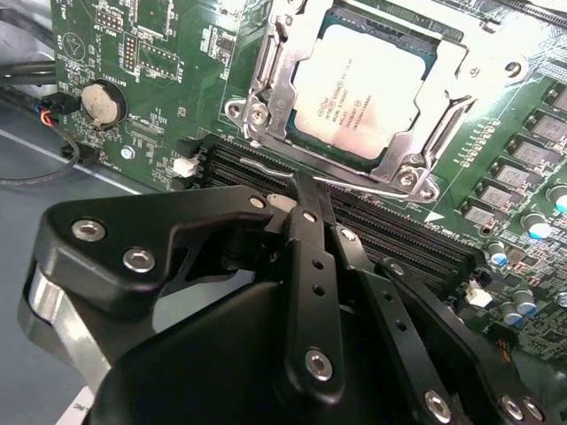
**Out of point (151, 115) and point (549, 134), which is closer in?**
point (549, 134)

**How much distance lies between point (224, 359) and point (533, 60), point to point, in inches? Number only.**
5.4

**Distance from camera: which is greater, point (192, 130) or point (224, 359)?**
point (192, 130)

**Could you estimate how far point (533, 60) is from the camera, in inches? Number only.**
4.7

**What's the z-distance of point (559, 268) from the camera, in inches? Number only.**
6.2

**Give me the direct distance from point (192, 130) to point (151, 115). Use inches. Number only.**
0.9

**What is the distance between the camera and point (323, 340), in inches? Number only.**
2.8

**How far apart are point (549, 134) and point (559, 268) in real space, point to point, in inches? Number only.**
2.8

